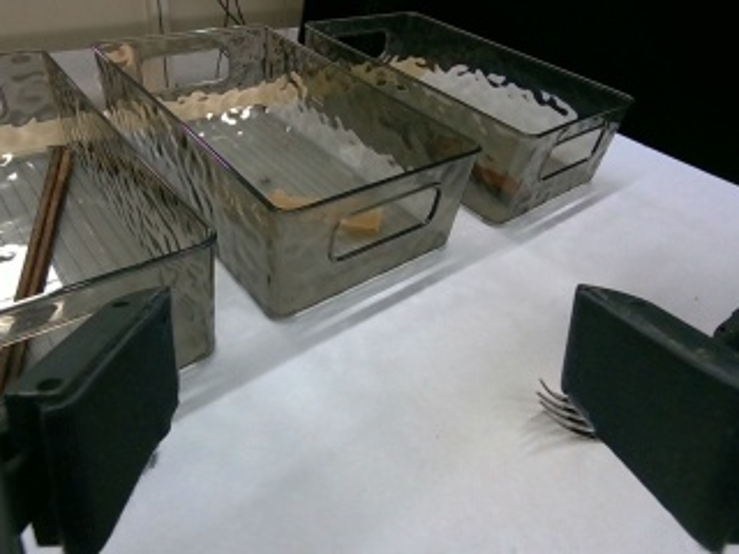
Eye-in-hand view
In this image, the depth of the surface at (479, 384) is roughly 27.3cm.
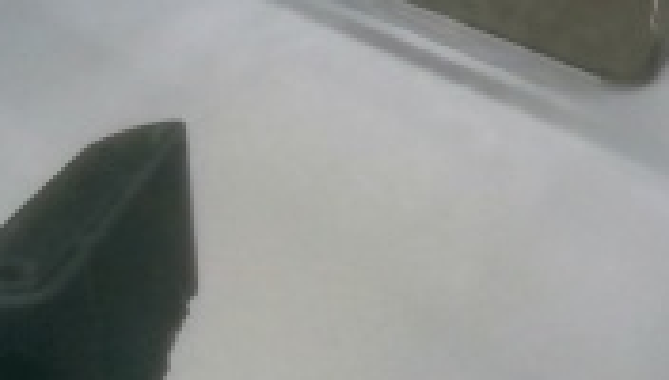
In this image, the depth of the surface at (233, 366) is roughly 22.1cm.
